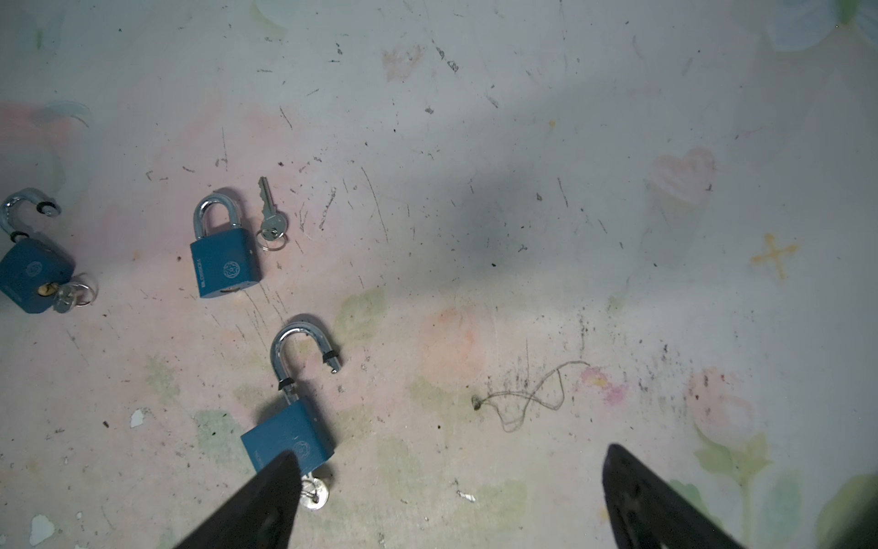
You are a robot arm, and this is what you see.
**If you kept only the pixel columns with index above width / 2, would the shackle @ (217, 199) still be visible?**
No.

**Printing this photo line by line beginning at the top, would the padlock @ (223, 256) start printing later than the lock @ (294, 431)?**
No.

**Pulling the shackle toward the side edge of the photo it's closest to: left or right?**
Left.

